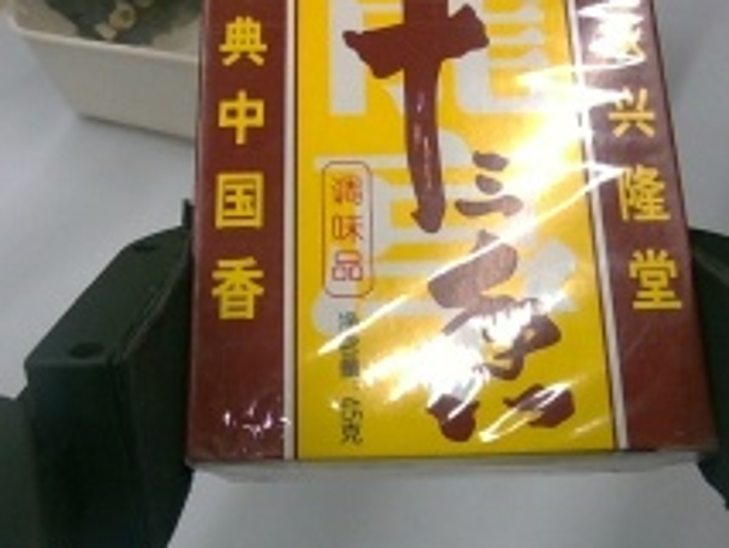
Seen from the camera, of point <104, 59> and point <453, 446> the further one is point <104, 59>.
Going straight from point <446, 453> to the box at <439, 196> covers 2.8 centimetres.
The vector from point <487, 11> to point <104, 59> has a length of 25.4 centimetres.
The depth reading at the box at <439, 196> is 8.2 centimetres.
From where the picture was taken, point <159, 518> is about 7.2 centimetres away.
